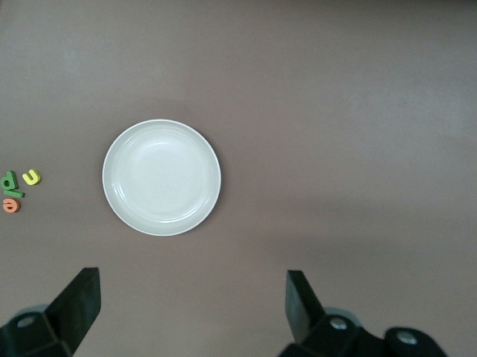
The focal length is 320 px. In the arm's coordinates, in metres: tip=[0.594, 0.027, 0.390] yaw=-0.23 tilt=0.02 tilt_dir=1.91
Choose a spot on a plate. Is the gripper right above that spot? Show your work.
Plate: pixel (161, 173)
Going straight down, the gripper lands at: (210, 175)
Error right in the image ≈ -0.087 m
Error up in the image ≈ 0.003 m
Image right, in the arm's axes = (cos(yaw), sin(yaw)) = (cos(-0.23), sin(-0.23)) = (0.974, -0.228)
Image up, in the arm's axes = (-sin(yaw), cos(yaw)) = (0.228, 0.974)
Move = error right * image right + error up * image up = -0.087 * (0.974, -0.228) + 0.003 * (0.228, 0.974) = (-0.084, 0.023) m
Target = tip + move = (0.594, 0.027) + (-0.084, 0.023) = (0.510, 0.050) m
Distance to move = sqrt((-0.084)^2 + 0.023^2) = 0.087 m
Lined up (within 0.02 m)? 0.087 >= 0.02, so no
